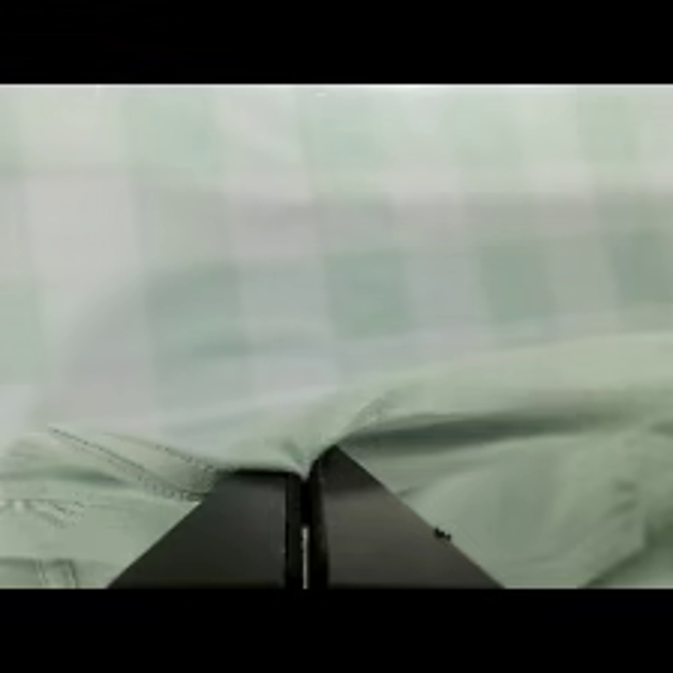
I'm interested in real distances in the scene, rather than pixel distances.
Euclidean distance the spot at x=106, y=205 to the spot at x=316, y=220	89 millimeters
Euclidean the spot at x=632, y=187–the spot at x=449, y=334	145 millimeters
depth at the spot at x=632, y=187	383 millimeters
